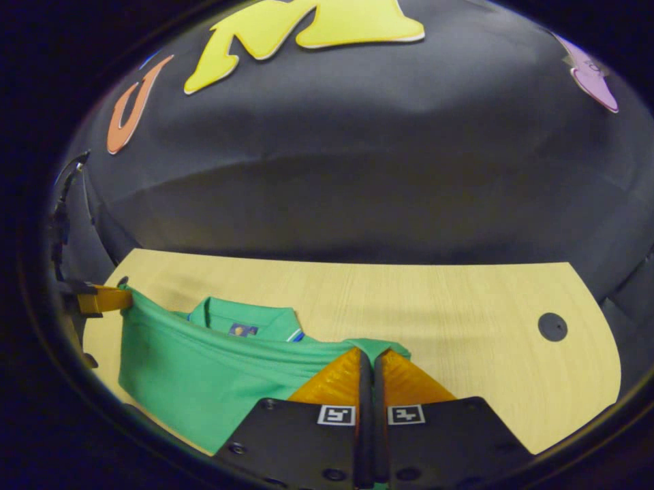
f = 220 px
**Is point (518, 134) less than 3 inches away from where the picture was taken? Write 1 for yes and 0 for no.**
0

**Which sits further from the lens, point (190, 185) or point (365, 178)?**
Point (190, 185)

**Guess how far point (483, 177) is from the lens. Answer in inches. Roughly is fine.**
8 inches

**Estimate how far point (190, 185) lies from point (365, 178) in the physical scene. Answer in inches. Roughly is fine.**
11 inches

